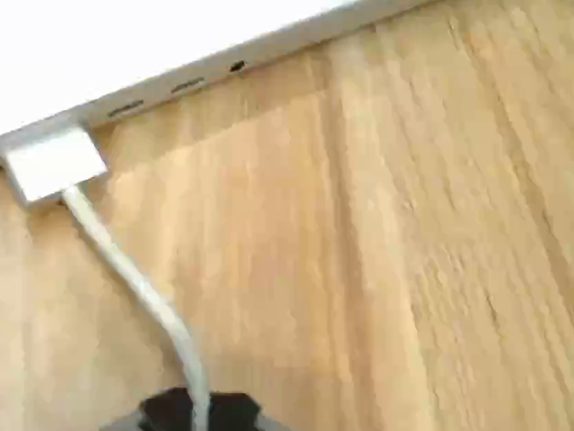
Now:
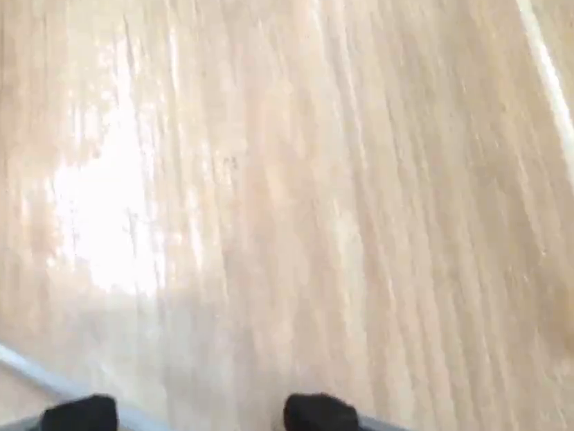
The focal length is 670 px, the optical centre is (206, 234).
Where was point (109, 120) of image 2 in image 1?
out of view
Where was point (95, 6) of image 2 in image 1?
out of view
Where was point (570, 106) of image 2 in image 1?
out of view
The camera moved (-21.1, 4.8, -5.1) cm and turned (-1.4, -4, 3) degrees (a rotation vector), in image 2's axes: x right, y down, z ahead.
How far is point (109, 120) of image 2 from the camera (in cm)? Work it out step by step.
In image 1: out of view, so can't triangulate
Depth ≈ 15.5 cm
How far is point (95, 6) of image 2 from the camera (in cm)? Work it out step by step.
In image 1: out of view, so can't triangulate
Depth ≈ 16.6 cm
